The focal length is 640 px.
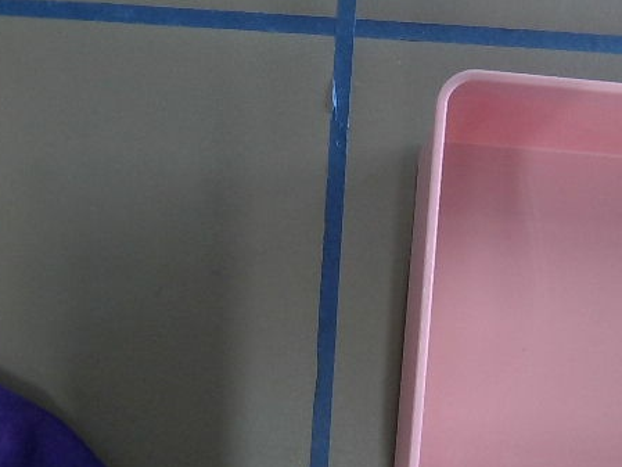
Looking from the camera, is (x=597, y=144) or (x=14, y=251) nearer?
(x=597, y=144)

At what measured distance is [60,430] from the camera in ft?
1.14

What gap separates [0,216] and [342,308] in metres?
0.19

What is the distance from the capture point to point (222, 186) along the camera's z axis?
1.148ft

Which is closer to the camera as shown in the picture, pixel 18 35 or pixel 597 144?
pixel 597 144

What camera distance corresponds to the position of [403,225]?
0.35 m

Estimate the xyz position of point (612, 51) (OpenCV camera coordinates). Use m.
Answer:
(0.166, -0.100, 0.347)

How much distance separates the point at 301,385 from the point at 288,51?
0.596 feet

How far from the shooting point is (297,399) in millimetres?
348

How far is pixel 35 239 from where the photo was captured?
352 millimetres

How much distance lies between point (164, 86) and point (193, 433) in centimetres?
18.9

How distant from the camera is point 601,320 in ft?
1.12

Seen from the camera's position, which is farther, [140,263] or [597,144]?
[140,263]

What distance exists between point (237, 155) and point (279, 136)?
25mm

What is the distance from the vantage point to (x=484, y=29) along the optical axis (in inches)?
13.72

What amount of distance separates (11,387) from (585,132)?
32.7cm

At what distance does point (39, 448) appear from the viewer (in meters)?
0.34

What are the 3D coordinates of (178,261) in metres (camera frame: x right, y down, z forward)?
(-0.072, 0.015, 0.350)

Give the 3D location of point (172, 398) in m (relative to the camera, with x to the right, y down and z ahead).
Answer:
(-0.075, 0.090, 0.350)

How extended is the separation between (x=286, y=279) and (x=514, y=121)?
0.14 m

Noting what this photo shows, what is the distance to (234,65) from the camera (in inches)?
13.81
